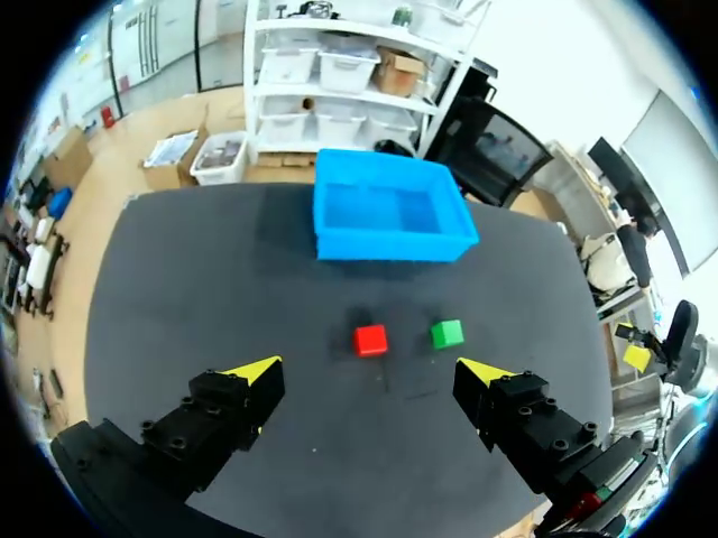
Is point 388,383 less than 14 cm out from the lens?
No.
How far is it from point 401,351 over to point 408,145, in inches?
61.4 in.
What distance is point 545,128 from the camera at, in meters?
1.555 m.
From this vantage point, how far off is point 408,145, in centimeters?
146.3 cm.
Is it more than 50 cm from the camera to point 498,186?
Yes.
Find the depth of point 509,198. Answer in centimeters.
103.0 cm.
